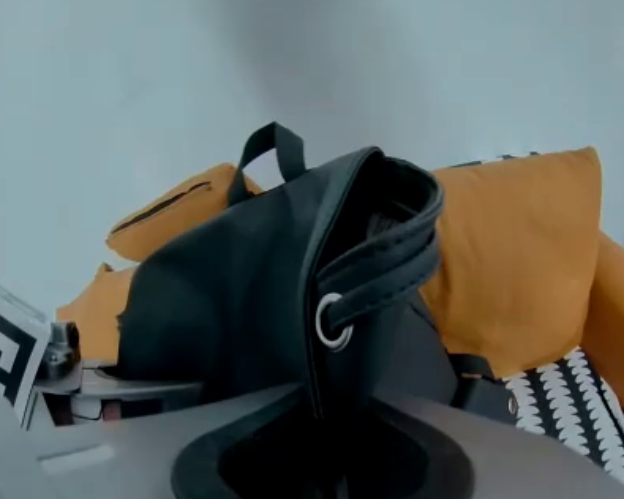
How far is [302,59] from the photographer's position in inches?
13.77

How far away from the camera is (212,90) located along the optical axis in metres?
0.389

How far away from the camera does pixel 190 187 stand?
0.365 m

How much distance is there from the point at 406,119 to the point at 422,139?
47mm

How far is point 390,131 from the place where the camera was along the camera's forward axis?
0.395 m

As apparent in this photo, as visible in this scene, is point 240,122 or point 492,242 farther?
point 240,122

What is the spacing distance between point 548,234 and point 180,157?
0.655 m

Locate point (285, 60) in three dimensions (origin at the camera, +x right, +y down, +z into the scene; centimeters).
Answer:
(-5.0, -31.8, 35.4)

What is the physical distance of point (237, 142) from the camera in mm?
437

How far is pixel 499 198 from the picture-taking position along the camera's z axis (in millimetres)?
258

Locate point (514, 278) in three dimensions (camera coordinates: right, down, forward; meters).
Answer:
(0.281, 0.035, 0.265)

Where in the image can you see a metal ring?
(332, 322)

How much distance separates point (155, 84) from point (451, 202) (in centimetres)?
56.0

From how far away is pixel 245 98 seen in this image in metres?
0.393

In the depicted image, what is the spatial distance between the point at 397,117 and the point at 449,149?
0.376ft

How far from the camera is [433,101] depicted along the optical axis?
0.354m

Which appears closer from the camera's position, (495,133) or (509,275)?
(509,275)

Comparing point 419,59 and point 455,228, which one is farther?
point 419,59
